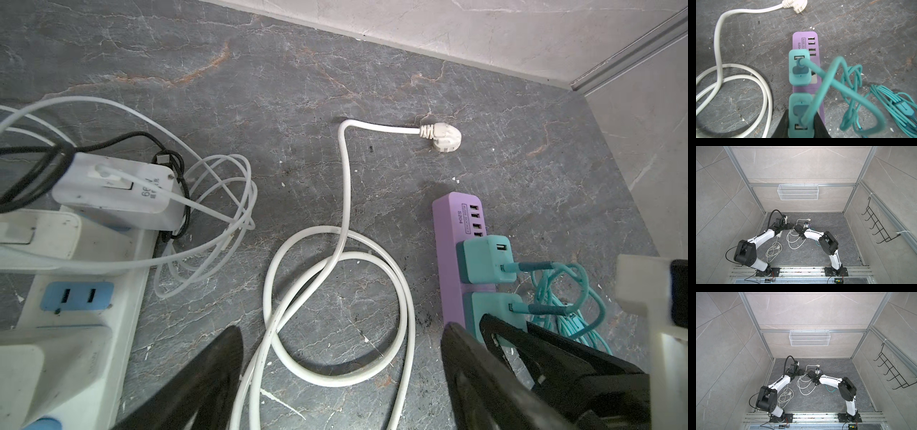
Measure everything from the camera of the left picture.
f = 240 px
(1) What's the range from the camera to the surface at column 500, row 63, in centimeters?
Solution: Approximately 49.1 centimeters.
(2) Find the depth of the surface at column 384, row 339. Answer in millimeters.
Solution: 239 millimeters or so.
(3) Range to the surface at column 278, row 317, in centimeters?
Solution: Close to 19.7 centimeters.
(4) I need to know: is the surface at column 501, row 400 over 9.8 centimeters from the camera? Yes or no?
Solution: No
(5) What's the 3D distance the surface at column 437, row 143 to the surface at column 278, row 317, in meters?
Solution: About 0.269 meters apart.
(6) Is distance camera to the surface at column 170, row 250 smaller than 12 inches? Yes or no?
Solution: Yes
